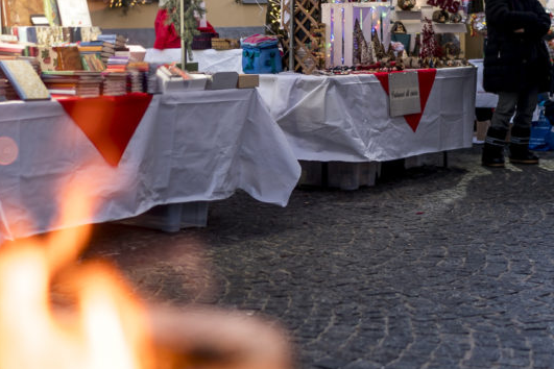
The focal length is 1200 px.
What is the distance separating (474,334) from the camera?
5042 mm

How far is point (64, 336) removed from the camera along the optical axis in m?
1.85

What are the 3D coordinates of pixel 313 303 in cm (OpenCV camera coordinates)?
(16, 54, 550)

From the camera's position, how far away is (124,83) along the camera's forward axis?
689 cm

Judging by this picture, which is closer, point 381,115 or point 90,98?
point 90,98

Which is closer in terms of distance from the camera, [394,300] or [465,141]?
[394,300]

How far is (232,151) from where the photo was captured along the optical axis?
760cm

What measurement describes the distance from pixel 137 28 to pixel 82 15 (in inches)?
425

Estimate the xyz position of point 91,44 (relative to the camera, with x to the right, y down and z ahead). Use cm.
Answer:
(-111, -84, 713)

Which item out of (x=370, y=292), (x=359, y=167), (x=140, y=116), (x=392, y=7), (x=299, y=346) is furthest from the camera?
(x=392, y=7)

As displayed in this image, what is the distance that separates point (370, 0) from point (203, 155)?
3.98m

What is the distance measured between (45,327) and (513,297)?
4.13m

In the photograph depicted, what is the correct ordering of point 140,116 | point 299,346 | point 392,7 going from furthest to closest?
point 392,7
point 140,116
point 299,346

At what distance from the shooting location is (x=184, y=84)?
7.42m

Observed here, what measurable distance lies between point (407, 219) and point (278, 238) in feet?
3.61

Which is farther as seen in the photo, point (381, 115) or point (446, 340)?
point (381, 115)

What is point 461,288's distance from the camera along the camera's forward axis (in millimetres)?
5899

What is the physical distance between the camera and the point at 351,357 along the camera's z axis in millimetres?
4640

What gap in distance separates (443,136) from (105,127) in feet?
14.6

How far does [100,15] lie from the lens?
1822cm

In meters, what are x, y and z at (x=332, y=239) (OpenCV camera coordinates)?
(0.32, 0.32, 7.18)

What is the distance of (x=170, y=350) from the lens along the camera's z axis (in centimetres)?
180

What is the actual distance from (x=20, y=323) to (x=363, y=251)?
5029mm
